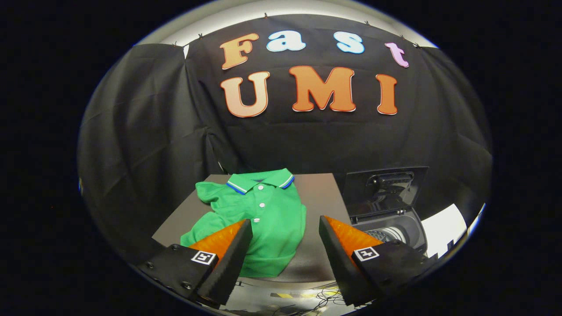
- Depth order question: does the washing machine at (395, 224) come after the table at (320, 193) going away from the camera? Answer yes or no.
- Yes.
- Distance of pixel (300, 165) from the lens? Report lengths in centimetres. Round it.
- 102 cm.
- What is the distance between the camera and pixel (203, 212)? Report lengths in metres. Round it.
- 0.29 m.
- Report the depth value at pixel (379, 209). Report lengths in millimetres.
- 440 mm.
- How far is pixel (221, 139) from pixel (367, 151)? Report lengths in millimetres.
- 1079 mm.
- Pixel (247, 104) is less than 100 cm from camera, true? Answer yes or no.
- Yes.
